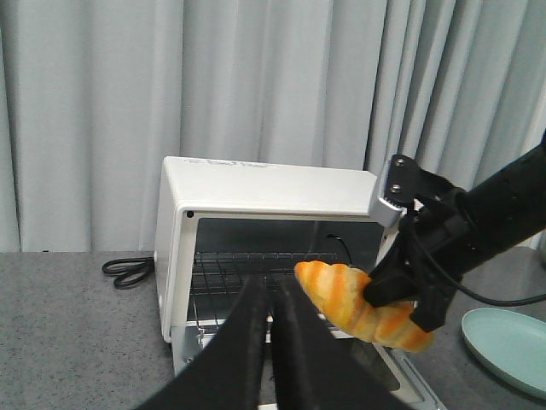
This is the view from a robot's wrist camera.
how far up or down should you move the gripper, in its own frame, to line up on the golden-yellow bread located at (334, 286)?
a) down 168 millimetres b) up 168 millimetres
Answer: a
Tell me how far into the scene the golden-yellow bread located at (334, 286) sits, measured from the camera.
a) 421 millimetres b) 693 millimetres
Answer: a
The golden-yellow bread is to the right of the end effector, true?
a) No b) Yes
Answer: b
